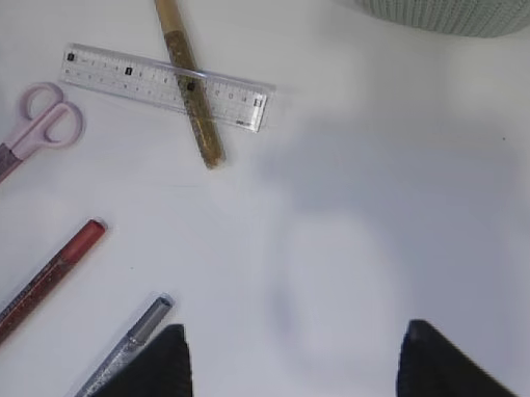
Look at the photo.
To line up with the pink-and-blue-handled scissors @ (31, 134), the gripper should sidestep left.
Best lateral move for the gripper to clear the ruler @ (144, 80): right.
